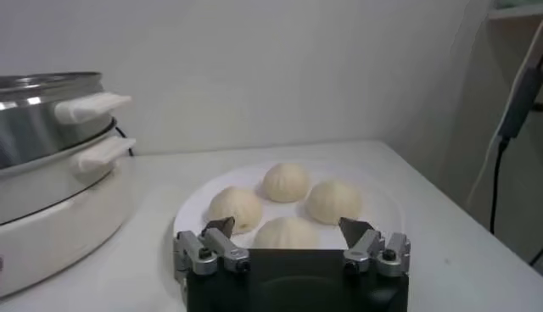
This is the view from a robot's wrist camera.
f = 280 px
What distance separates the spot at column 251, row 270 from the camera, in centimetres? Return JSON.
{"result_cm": 14.5}

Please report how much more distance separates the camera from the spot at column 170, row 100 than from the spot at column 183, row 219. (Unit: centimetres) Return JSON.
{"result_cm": 23.7}

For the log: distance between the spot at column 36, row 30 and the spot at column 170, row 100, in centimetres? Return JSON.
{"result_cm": 30.4}

